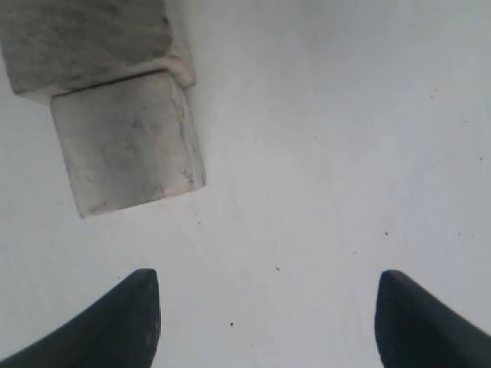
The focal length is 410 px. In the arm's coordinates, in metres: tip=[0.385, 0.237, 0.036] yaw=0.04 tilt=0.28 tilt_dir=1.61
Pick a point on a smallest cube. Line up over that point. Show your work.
Smallest cube: at (129, 141)
Spot straight below the gripper: (263, 248)
Offset right in the image ≈ -0.043 m
Offset up in the image ≈ 0.044 m
Image right, in the arm's axes = (cos(yaw), sin(yaw)) = (cos(0.04), sin(0.04)) = (0.999, 0.040)
Image up, in the arm's axes = (-sin(yaw), cos(yaw)) = (-0.040, 0.999)
Move = offset right × image right + offset up × image up = -0.043 × (0.999, 0.040) + 0.044 × (-0.040, 0.999) = (-0.045, 0.042) m
Goal = tip + move = (0.385, 0.237) + (-0.045, 0.042) = (0.340, 0.279) m
Distance to move = √((-0.045)² + 0.042²) = 0.062 m
Lined up already (within 0.02 m)? 0.062 ≥ 0.02, so no
